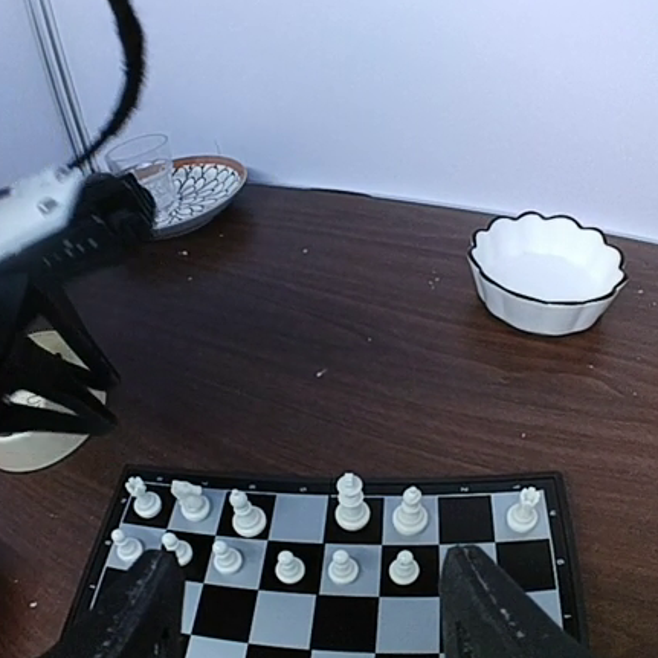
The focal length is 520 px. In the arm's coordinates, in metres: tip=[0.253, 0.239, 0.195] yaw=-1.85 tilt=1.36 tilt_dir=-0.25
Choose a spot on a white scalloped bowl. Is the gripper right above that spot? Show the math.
White scalloped bowl: pixel (548, 274)
Where the gripper would land: below the picture
Offset right in the picture ~ 0.200 m
Offset up in the picture ~ 0.330 m
Picture right, in the arm's axes = (cos(yaw), sin(yaw)) = (cos(-1.85), sin(-1.85)) = (-0.276, -0.961)
Picture up, in the arm's axes = (-sin(yaw), cos(yaw)) = (0.961, -0.276)
Move = offset right * picture right + offset up * picture up = 0.200 * (-0.276, -0.961) + 0.330 * (0.961, -0.276) = (0.262, -0.283) m
Goal = tip + move = (0.253, 0.239) + (0.262, -0.283) = (0.515, -0.044) m
Distance to move = sqrt(0.262**2 + (-0.283)**2) = 0.386 m
Lined up (within 0.02 m)? 0.386 >= 0.02, so no
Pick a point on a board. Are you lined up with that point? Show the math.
Board: pixel (246, 620)
Where the gripper would land: below the picture
Offset right in the picture ~ -0.060 m
Offset up in the picture ~ 0.048 m
Picture right, in the arm's axes = (cos(yaw), sin(yaw)) = (cos(-1.85), sin(-1.85)) = (-0.276, -0.961)
Picture up, in the arm's axes = (-sin(yaw), cos(yaw)) = (0.961, -0.276)
Move = offset right * picture right + offset up * picture up = -0.060 * (-0.276, -0.961) + 0.048 * (0.961, -0.276) = (0.063, 0.044) m
Goal = tip + move = (0.253, 0.239) + (0.063, 0.044) = (0.316, 0.283) m
Distance to move = sqrt(0.063**2 + 0.044**2) = 0.077 m
Lined up (within 0.02 m)? 0.077 >= 0.02, so no
